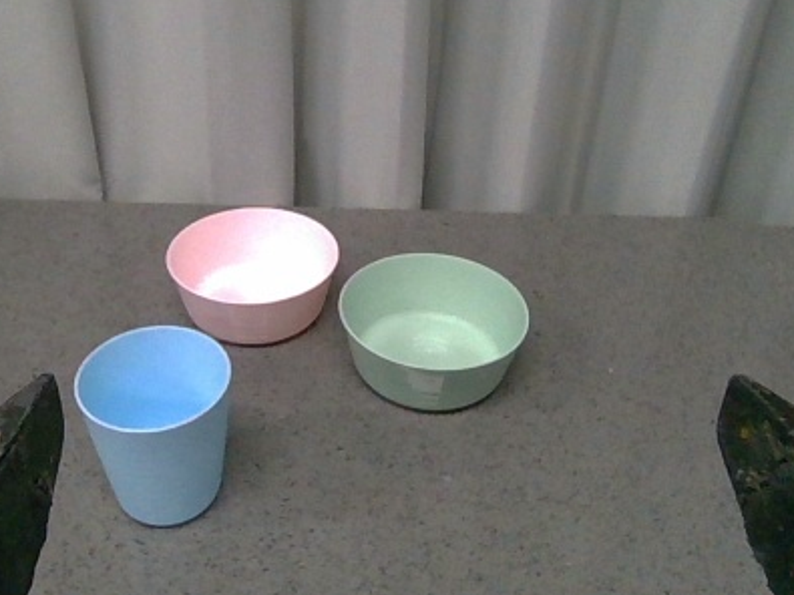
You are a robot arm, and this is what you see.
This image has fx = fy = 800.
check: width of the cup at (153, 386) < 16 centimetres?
Yes

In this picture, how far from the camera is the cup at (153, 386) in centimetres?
44.4 centimetres

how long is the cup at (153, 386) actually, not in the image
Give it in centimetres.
10.2 centimetres

